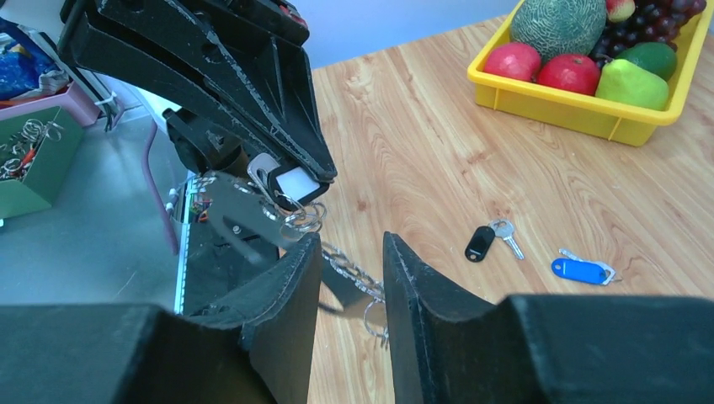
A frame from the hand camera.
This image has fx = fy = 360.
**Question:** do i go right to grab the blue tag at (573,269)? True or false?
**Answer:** true

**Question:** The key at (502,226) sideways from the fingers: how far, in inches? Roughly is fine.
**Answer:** 7 inches to the right

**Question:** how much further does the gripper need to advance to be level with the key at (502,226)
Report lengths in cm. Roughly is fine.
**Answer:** approximately 16 centimetres

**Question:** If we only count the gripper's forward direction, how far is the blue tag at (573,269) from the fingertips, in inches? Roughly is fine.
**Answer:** approximately 4 inches

